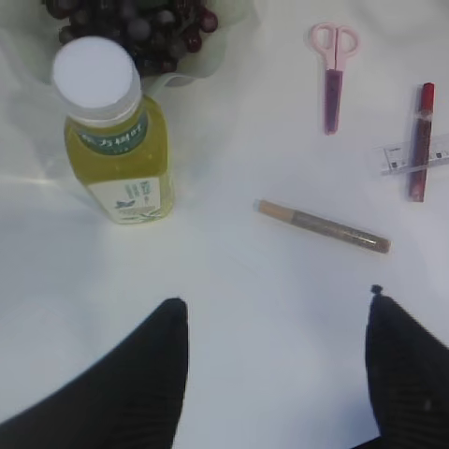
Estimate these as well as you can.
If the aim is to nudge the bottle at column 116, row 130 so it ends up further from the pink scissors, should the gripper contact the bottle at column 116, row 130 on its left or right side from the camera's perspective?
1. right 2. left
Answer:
1. right
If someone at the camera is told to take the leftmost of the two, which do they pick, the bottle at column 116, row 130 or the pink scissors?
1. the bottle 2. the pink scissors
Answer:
1. the bottle
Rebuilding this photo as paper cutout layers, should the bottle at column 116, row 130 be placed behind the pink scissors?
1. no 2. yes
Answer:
1. no
